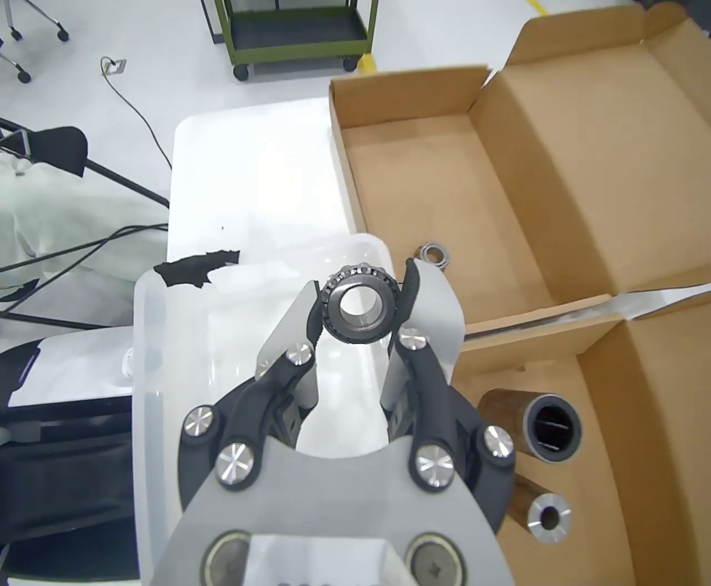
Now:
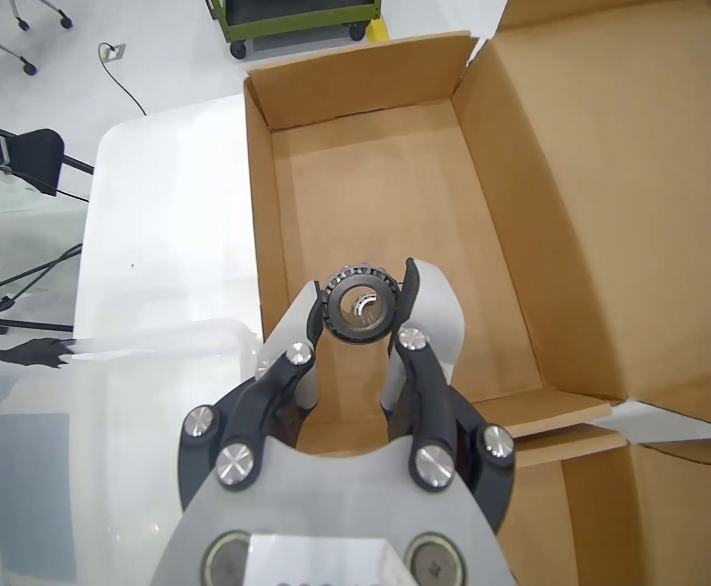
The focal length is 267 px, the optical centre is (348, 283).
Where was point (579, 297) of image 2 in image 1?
[576, 235]
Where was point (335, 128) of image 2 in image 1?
[384, 130]
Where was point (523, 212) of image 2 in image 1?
[531, 187]
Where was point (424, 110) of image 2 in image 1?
[449, 120]
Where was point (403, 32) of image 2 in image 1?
[395, 65]
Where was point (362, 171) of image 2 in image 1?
[409, 161]
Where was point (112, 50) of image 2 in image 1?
[113, 64]
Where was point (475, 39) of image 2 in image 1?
[490, 70]
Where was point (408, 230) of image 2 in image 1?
[448, 203]
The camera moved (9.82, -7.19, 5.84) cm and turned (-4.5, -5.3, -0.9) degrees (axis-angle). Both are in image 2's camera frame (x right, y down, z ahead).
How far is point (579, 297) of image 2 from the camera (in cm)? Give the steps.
Same point in image 1: (576, 235)
Lens distortion: too large to triangulate
Depth ≈ 16.7 cm
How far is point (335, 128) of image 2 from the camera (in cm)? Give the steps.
Same point in image 1: (384, 130)
Lens distortion: small
Without the rotation = (384, 130) rotated by (4.5, 5.3, 0.9) degrees = (415, 98)
Parallax in x = 415 - 335 = 80 px
Pixels from centre = 415 - 348 = 67 px
Depth = (focal length × move right - pixels from centre × move ahead) / parallax = (267 × 9.82 - 67 × 5.84) / 80 = (2621.94 - 391.28) / 80 = 2230.66 / 80 = 27.9 cm
